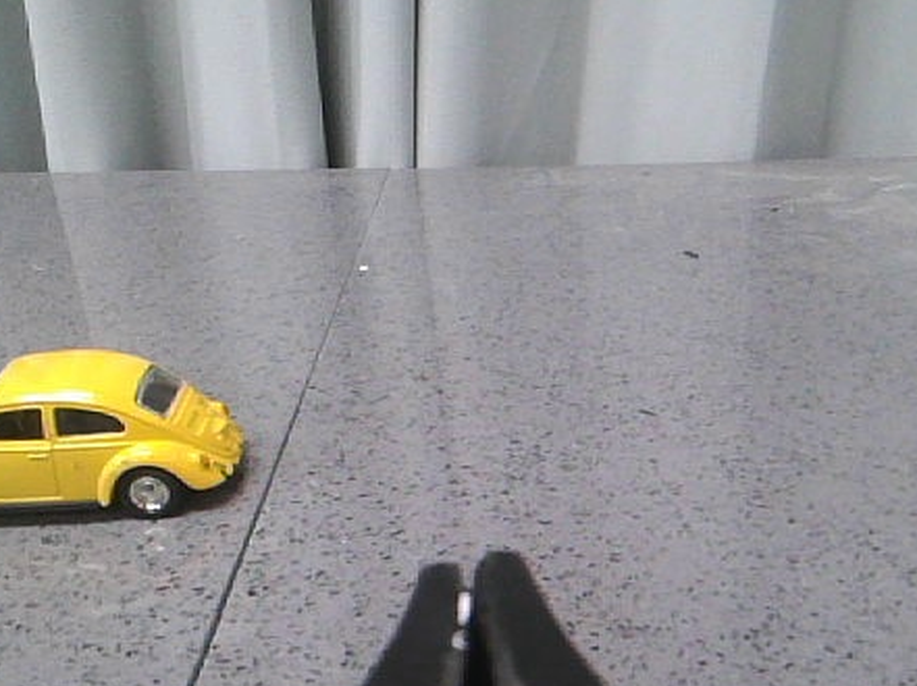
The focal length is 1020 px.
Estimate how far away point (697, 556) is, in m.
0.277
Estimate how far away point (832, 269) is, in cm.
48.3
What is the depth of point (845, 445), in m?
0.330
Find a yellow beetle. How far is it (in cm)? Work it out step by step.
Location: (69, 427)
Endpoints: (44, 351), (54, 504)
Apparent size = √((54 − 44)² + (504 − 351)²) = 153 px
Real size ≈ 4.8 cm
Depth = focal length × real size / apparent size = 1020 × 4.8 / 153 = 32.0 cm
